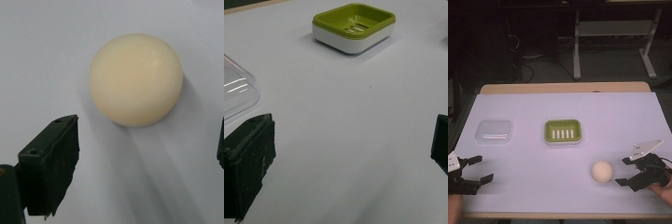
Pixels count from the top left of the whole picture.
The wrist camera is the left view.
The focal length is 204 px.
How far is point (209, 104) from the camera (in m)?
0.15
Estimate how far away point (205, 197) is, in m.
0.13
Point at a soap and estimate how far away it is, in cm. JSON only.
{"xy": [136, 78], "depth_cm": 12.6}
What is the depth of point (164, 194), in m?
0.13
